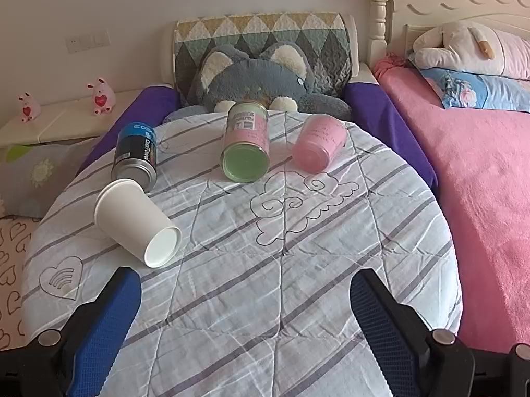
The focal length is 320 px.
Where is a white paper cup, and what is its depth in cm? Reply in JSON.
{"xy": [126, 214], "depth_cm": 32.6}
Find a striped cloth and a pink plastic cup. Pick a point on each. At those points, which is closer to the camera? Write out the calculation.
Striped cloth: pixel (245, 360), depth ≈ 24.6 cm
Pink plastic cup: pixel (321, 139), depth ≈ 41.3 cm
Depths: 24.6 < 41.3
Closer to the camera: striped cloth
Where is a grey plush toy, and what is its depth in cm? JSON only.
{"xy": [280, 77], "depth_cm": 99.7}
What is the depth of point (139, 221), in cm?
32.0
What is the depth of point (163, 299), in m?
0.302
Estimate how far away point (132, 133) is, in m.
0.457
